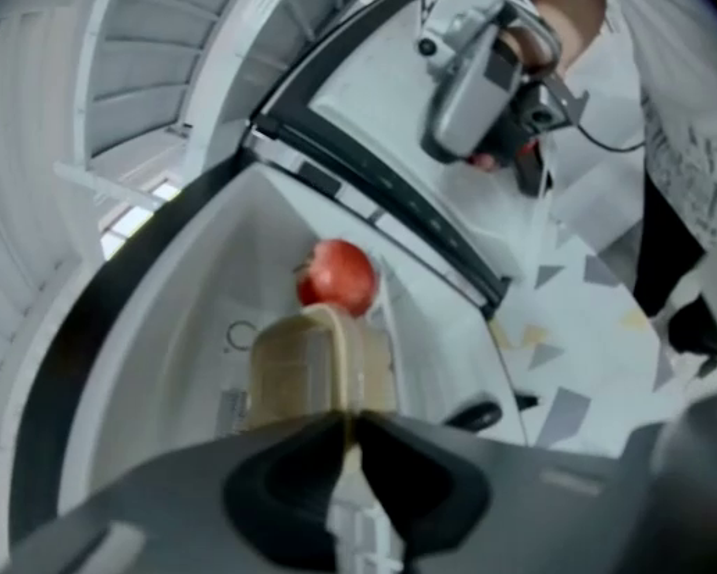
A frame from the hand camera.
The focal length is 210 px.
Which of these is closer to the viewer: the point at [279, 277] or the apple @ [335, 277]? Use a full sentence.
Of the point at [279, 277] and the apple @ [335, 277], the camera is closer to the apple @ [335, 277].

Which of these is closer to the viewer: the point at [359, 214] or the point at [266, 207]? Use a full sentence.
Of the point at [359, 214] and the point at [266, 207], the camera is closer to the point at [266, 207].

Which of these is closer to the viewer: the point at [221, 409] or the point at [214, 321]? Use a full sentence.
Of the point at [221, 409] and the point at [214, 321], the camera is closer to the point at [221, 409].

Which of these is closer to the viewer: the point at [332, 248] or the point at [346, 234]? Use a full sentence.
Of the point at [332, 248] and the point at [346, 234], the camera is closer to the point at [332, 248].

Judging from the image, how far is the apple @ [335, 277] from the point at [266, 207]? A rough figure will do. Use a full sentence.
The vector from the apple @ [335, 277] to the point at [266, 207] has a length of 0.11 m.

Measure the point at [214, 321] to the point at [221, 409], straight line. A rough figure will do. Use a full sentence.
The segment joining the point at [214, 321] and the point at [221, 409] has a length of 0.12 m.

